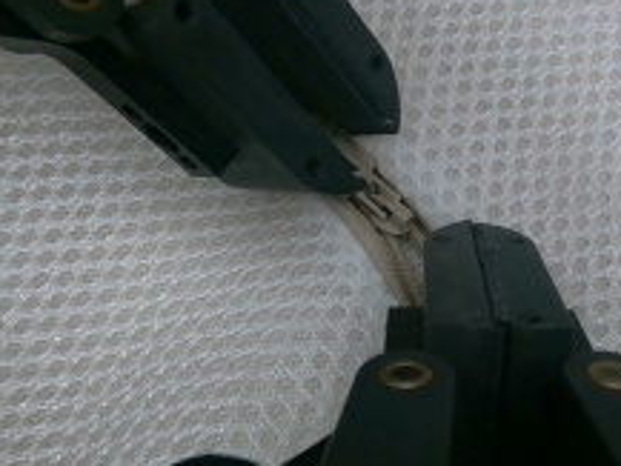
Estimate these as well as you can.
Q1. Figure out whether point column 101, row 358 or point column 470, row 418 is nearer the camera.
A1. point column 470, row 418

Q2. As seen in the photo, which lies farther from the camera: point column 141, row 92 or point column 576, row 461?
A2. point column 141, row 92

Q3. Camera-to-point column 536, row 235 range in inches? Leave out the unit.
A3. 4.4

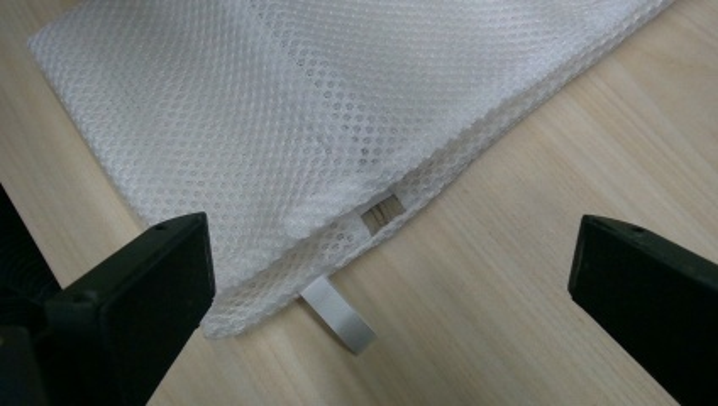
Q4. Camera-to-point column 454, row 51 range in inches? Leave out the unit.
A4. 6.0

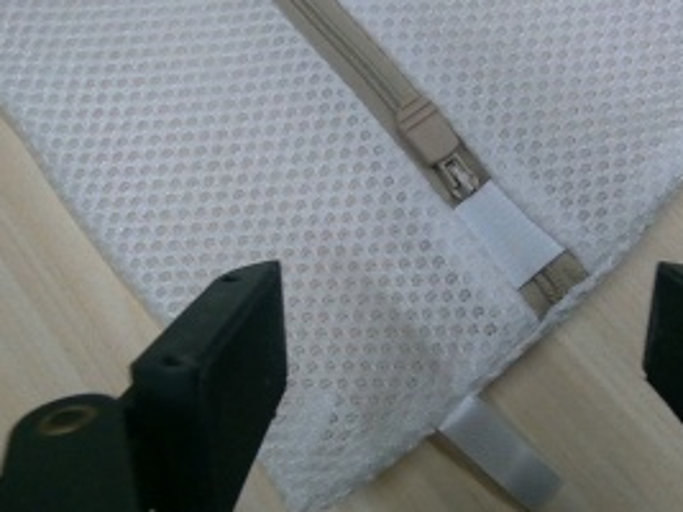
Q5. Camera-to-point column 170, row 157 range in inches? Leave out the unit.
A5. 5.9

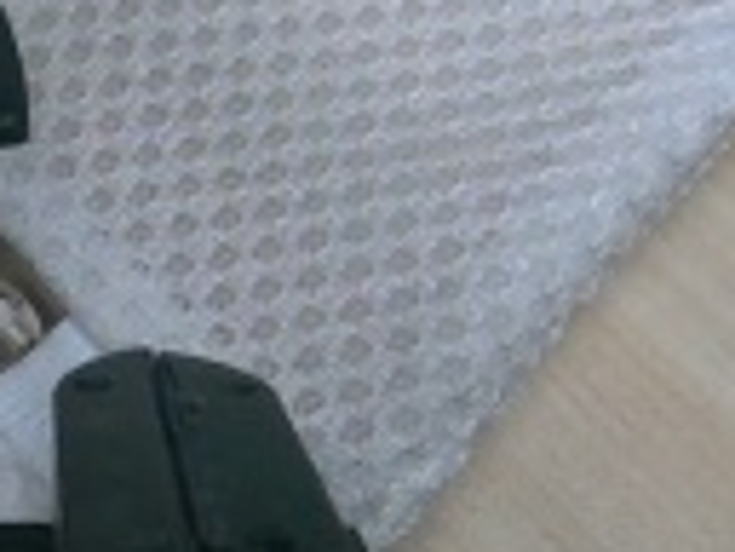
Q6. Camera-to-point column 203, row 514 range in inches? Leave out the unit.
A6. 2.9

